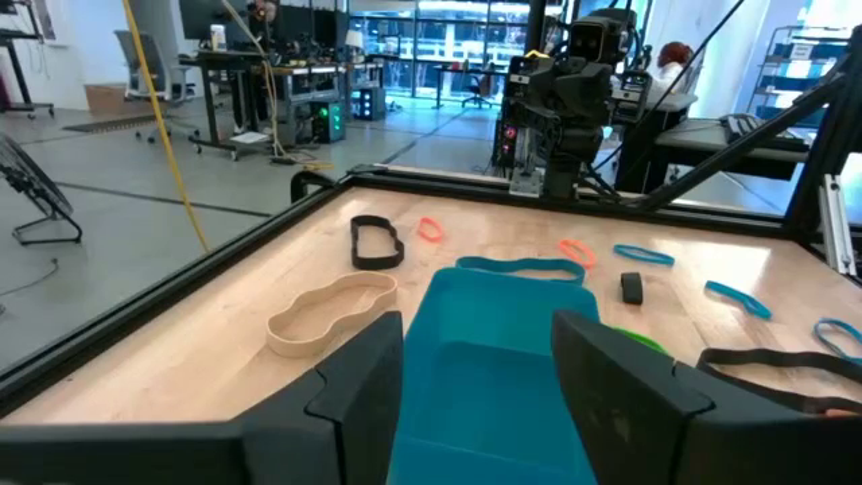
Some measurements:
<question>Is the target, the teal-blue bin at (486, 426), left or right of where the fingers are?</question>
<answer>right</answer>
<question>Tell me the up/down offset of the teal-blue bin relative to the end effector's line of sight in the wrist image.</question>
<answer>down by 15.4 cm</answer>
<question>Advance the TCP 20 cm along its approach direction: would it remain short of the teal-blue bin?</question>
<answer>no</answer>
